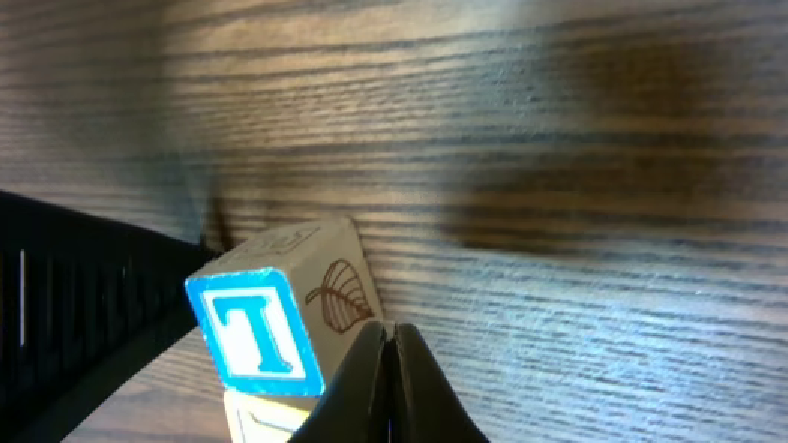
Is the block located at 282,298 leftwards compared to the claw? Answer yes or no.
yes
